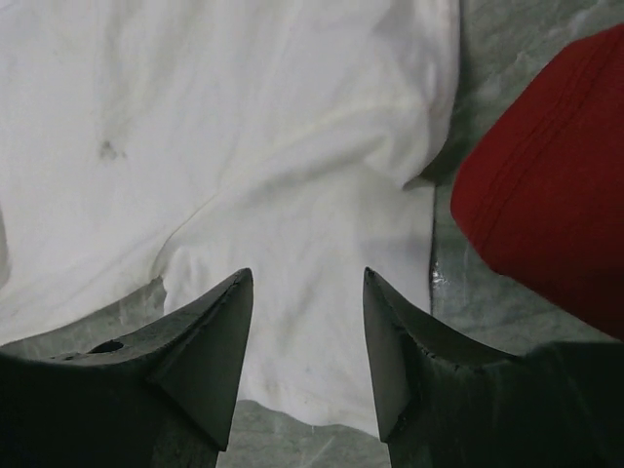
Q: What's the camera depth reading for the point at (137, 93)?
A: ~9.7in
Q: If you stretched a string from the point at (138, 169) straight to the point at (257, 166), how long would it be?
A: ~4.0in
Q: what is distance of the point at (69, 126) to the camera
A: ~11.4in
Q: What is the distance between the point at (281, 384) and the point at (69, 126), measured point to point?
A: ~9.7in
Q: Out of the point at (257, 166) and the point at (138, 169), which one is the farther away?
A: The point at (138, 169)
Q: Is it the case that the point at (281, 384) lies farther from the camera than the point at (500, 331)? True or false?
A: True
Q: How far away does the point at (600, 113) sit from the point where this was shot?
A: ~3.1in
